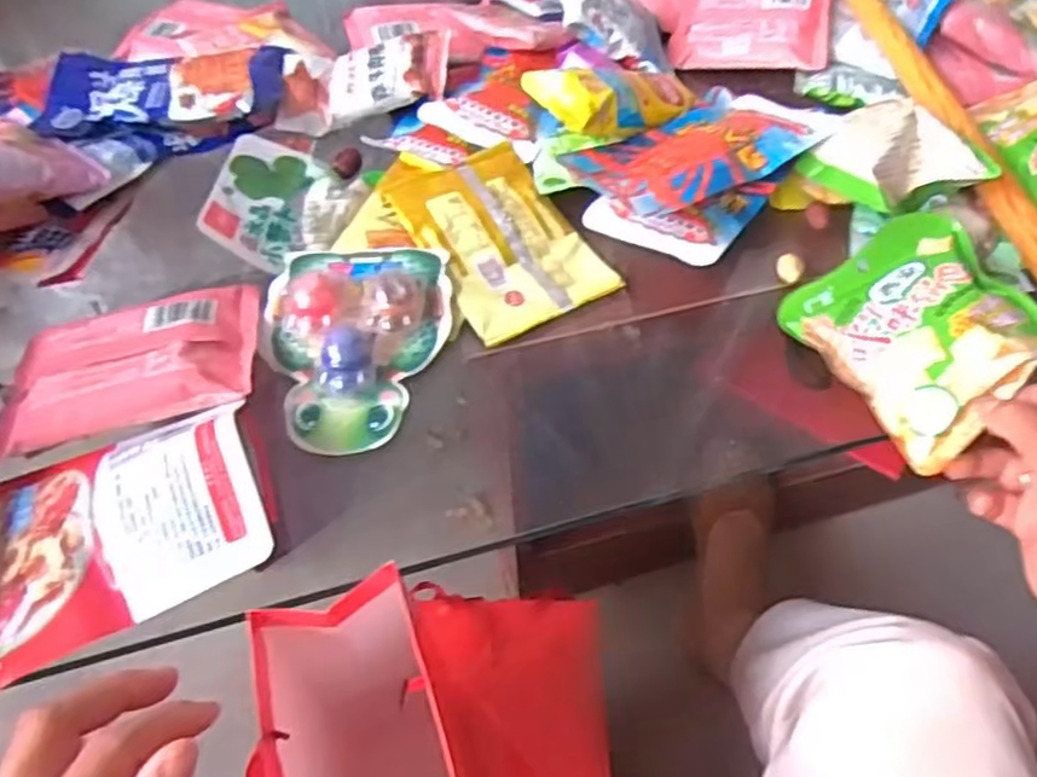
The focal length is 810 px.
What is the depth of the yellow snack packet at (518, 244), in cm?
55.5
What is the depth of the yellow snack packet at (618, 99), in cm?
59.7
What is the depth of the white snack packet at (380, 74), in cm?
63.5
